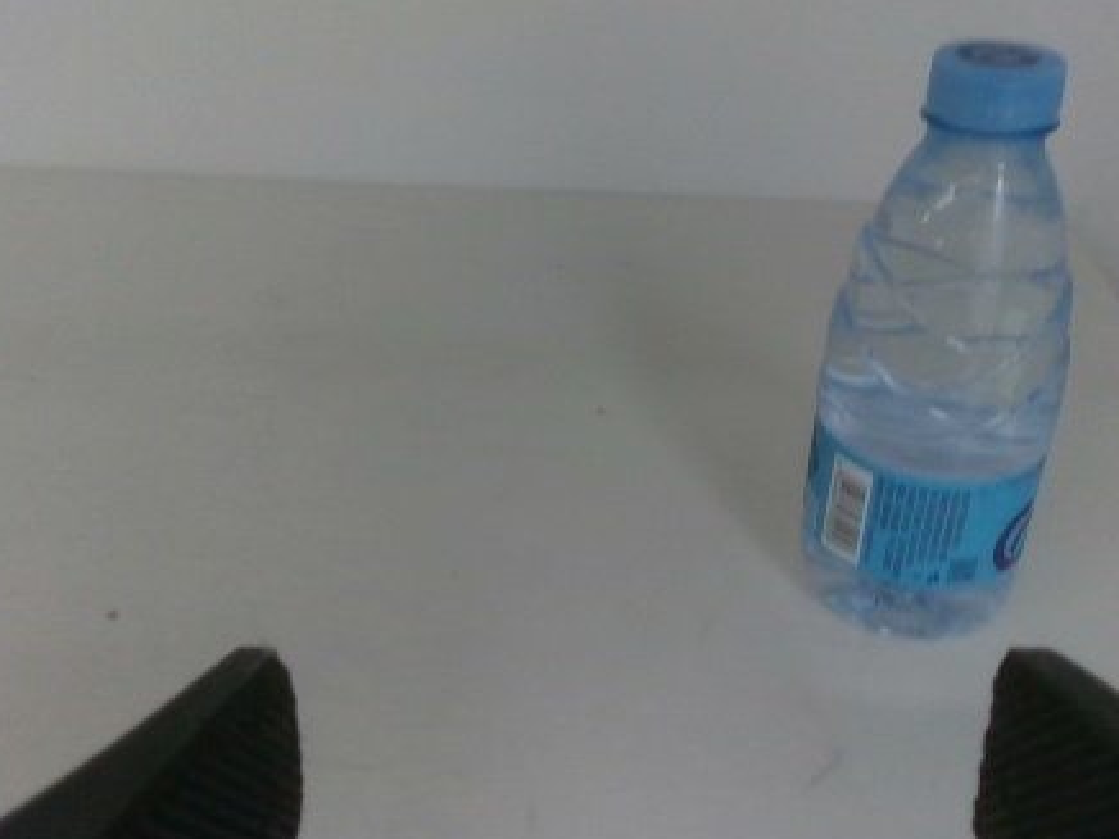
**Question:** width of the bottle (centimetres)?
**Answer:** About 6.0 centimetres, judging by the image.

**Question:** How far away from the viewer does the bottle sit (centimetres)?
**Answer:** About 29.6 centimetres from the camera.

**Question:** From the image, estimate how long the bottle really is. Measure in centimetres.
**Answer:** around 16.6 centimetres

